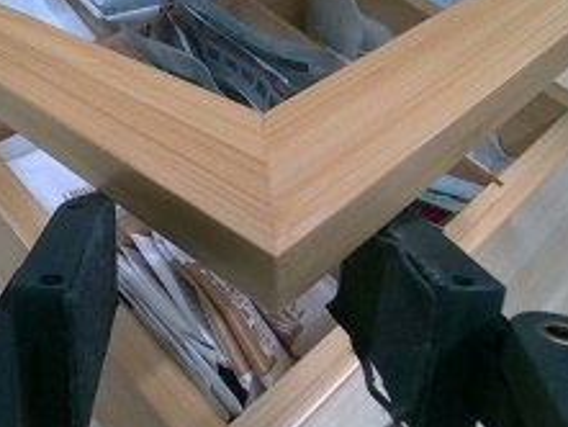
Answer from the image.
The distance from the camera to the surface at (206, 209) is 7.6 centimeters.
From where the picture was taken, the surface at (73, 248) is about 7.9 centimeters away.
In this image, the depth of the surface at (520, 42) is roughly 11.1 centimeters.
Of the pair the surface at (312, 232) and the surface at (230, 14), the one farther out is the surface at (230, 14).
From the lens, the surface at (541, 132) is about 26.9 centimeters away.
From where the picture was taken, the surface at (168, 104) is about 9.4 centimeters away.
